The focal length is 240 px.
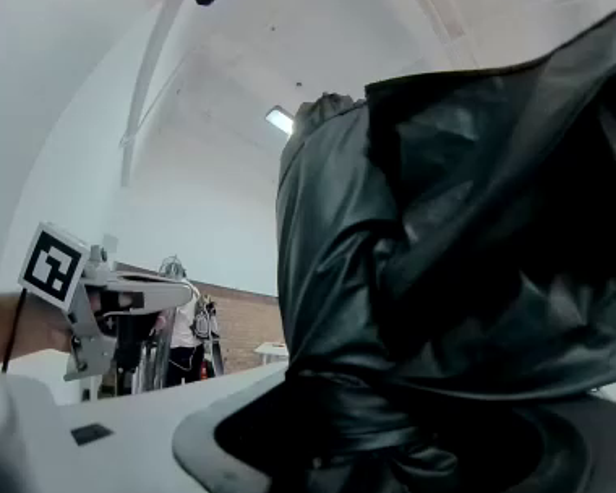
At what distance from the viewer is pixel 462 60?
1.408m

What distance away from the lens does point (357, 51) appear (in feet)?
5.446

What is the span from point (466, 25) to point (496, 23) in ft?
0.911

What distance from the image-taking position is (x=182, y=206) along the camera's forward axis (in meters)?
2.562

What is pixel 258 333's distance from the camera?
3.212 metres

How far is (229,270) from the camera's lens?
2.897 m

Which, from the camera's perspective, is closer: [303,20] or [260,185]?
[303,20]

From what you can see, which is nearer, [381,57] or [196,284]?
[381,57]

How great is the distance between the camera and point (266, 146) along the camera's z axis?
2857mm

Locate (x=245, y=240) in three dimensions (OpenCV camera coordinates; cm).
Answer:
(-74.6, -6.4, 302.5)

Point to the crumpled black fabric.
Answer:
(496, 224)

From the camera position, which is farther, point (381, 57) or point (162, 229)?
point (162, 229)

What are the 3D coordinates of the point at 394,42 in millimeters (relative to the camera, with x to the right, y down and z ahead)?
(584, -1635, 1507)

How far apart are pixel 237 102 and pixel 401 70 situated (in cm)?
157.5

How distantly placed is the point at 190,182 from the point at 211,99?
867 mm

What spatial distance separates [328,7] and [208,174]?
2.017m

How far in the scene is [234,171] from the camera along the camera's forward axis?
9.522ft

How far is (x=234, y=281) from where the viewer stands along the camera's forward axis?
2.935 meters
